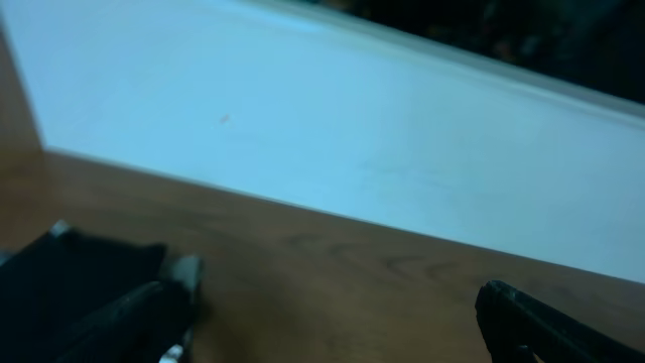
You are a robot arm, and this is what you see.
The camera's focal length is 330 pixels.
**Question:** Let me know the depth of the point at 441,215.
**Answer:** 705 millimetres

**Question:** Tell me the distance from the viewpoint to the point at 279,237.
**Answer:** 643 millimetres

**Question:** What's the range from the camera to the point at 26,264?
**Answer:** 393 millimetres

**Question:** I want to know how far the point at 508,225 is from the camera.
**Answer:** 711 millimetres

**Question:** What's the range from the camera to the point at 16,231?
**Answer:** 516 millimetres

